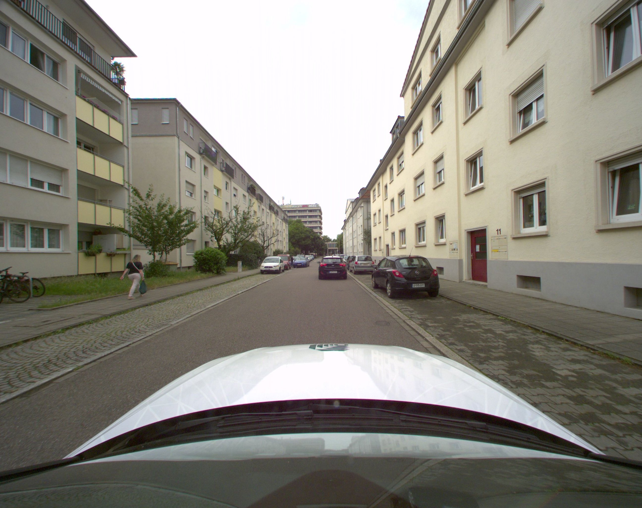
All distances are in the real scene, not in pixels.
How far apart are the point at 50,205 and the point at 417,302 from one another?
55.4 ft

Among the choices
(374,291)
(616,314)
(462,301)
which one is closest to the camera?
(616,314)

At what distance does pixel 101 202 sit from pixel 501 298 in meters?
22.2

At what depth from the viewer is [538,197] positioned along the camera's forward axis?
7.08 m

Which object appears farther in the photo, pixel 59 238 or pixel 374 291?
pixel 59 238

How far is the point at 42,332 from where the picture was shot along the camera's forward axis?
5.17 m

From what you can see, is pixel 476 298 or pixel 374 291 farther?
pixel 374 291

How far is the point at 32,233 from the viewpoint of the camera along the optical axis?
36.0ft

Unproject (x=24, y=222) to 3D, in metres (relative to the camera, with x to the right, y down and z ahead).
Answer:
(-13.39, -1.31, 10.67)

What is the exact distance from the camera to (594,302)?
17.6ft

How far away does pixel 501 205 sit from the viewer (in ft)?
26.9

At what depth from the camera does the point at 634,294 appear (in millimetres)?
4842

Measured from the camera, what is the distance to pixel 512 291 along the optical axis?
7.72 metres

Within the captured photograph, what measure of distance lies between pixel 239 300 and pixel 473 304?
7.57 meters

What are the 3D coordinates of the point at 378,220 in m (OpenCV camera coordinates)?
(6.25, -3.74, 28.12)

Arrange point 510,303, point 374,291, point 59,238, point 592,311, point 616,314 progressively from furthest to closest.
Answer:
point 59,238 → point 374,291 → point 510,303 → point 592,311 → point 616,314

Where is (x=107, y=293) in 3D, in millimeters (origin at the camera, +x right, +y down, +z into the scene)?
(-8414, 1567, 9269)

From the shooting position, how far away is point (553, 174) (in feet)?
20.9

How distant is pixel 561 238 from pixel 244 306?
8.96 m

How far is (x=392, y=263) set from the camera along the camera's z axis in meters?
8.50

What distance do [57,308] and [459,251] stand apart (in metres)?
14.6

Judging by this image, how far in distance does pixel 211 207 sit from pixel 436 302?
27.1 meters
